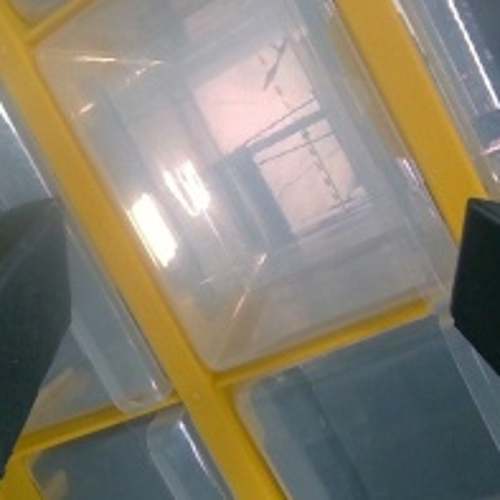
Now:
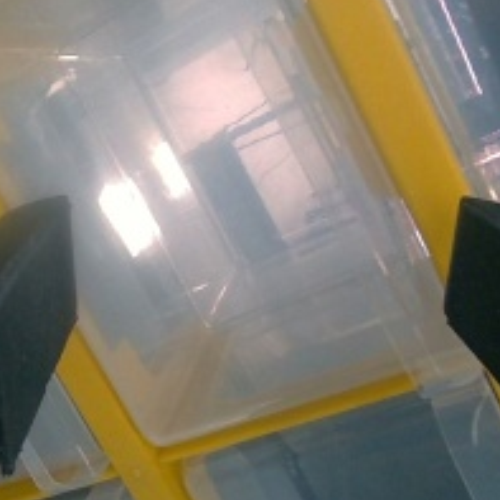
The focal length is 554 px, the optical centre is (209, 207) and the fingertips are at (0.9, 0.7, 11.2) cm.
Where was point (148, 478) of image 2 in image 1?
[205, 401]
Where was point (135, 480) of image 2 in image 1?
[195, 403]
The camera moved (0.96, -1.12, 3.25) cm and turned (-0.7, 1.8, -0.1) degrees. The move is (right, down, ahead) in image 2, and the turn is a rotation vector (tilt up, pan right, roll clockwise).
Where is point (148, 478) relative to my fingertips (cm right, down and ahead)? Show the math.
In image 1: (205, 401)
Lens distortion: small
Without the rotation = (205, 401) rotated by (0.7, -1.8, 0.1) degrees = (187, 394)
Disparity in y = 394 - 478 = -84 px
Pixels from centre = 394 - 207 = 187 px
Depth = (focal length * move down - pixels from centre * move ahead) / disparity = (554 * (-1.12) - 187 * 3.25) / (-84) = (-620.48 - 607.75) / (-84) = -1228.23 / (-84) = 14.6 cm
Right of the camera = (x - centre x) * depth / focal length = (148 - 209) * 14.6 / 554 = -1.6 cm
Down from the camera = (y - centre y) * depth / focal length = (478 - 207) * 14.6 / 554 = 7.1 cm
Offset = (right, down, depth) - fingertips = (-1.6, 7.1, 14.6) - (0.9, 0.7, 11.2) = (-2.5, 6.4, 3.4) cm
Between the fingers? no
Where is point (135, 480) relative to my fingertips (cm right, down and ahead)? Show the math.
In image 1: (195, 403)
Lens distortion: small
Without the rotation = (195, 403) rotated by (0.7, -1.8, 0.1) degrees = (177, 396)
Disparity in y = 396 - 480 = -84 px
Pixels from centre = 396 - 207 = 189 px
Depth = (focal length * move down - pixels from centre * move ahead) / disparity = (554 * (-1.12) - 189 * 3.25) / (-84) = (-620.48 - 614.25) / (-84) = -1234.73 / (-84) = 14.7 cm
Right of the camera = (x - centre x) * depth / focal length = (135 - 209) * 14.7 / 554 = -2.0 cm
Down from the camera = (y - centre y) * depth / focal length = (480 - 207) * 14.7 / 554 = 7.2 cm
Offset = (right, down, depth) - fingertips = (-2.0, 7.2, 14.7) - (0.9, 0.7, 11.2) = (-2.9, 6.5, 3.5) cm
Between the fingers? no
